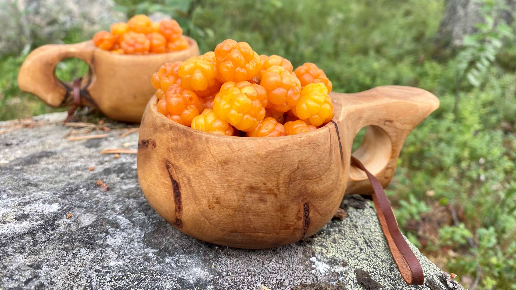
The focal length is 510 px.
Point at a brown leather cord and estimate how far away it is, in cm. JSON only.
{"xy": [393, 232], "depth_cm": 21.3}
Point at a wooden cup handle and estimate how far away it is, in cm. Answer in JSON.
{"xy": [380, 128], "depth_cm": 23.3}
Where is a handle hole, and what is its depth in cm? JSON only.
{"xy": [371, 151], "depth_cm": 25.2}
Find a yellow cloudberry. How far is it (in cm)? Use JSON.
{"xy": [241, 104], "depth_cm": 17.7}
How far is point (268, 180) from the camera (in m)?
0.180
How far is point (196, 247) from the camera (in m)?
0.205
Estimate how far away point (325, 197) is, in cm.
19.3
